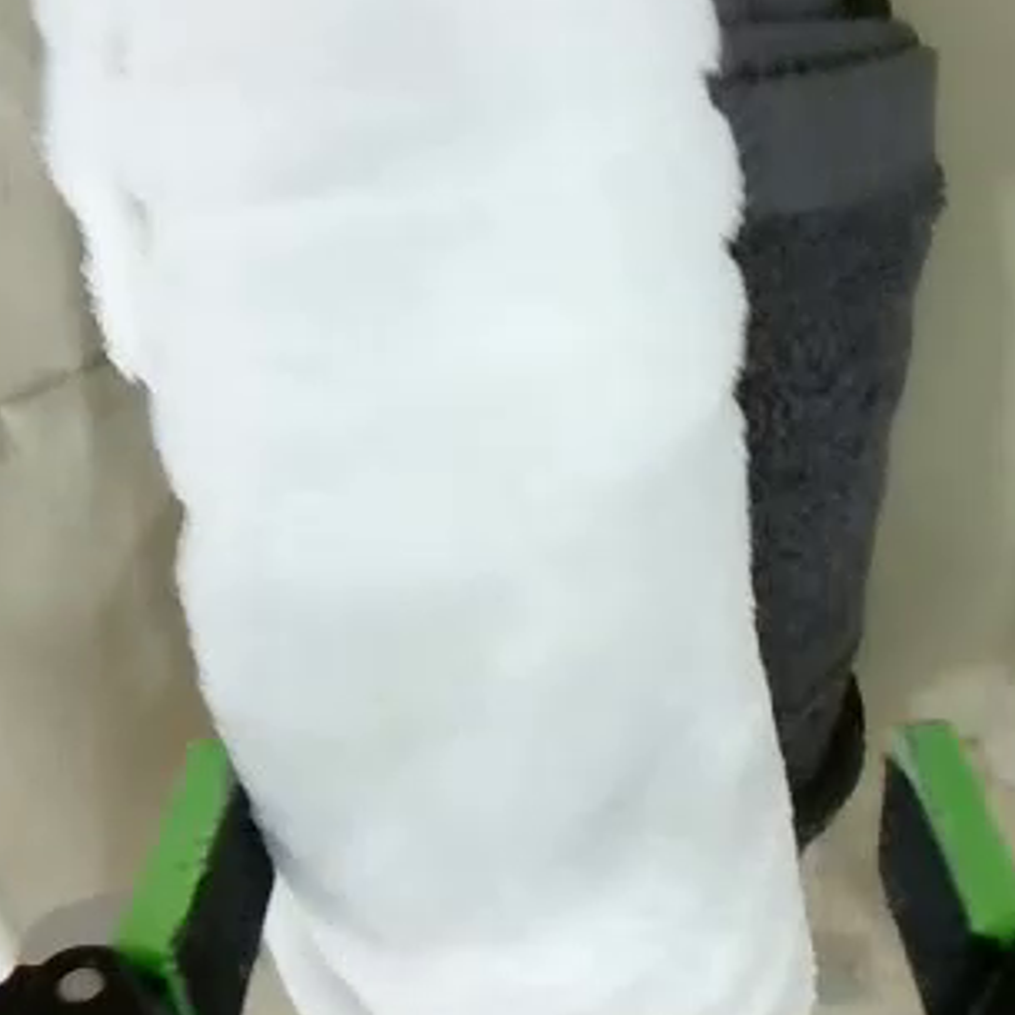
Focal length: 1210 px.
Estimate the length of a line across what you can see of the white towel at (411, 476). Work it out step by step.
Real span: about 5.9 cm
Edges: (187, 509), (740, 428)
Apparent span = sqrt((740 - 187)^2 + (509 - 428)^2) = 559 px
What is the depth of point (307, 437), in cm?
11.1
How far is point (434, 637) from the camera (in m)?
0.118
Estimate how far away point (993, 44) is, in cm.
22.6
